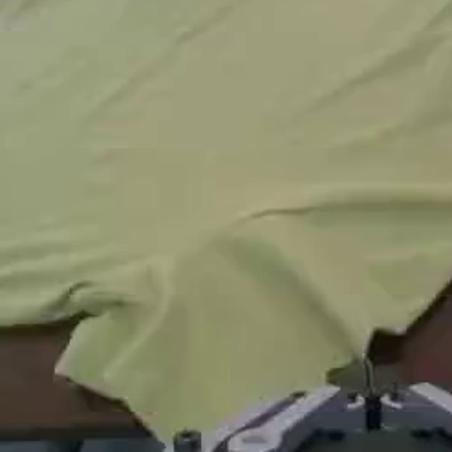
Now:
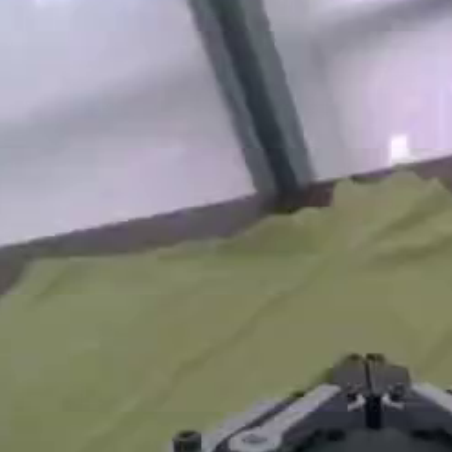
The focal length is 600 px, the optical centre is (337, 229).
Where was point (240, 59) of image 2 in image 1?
out of view
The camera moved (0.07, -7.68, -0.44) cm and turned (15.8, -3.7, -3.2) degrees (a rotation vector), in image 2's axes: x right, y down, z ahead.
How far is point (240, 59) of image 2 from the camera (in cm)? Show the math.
Match in image 1: out of view, so can't triangulate
Depth ≈ 86.8 cm
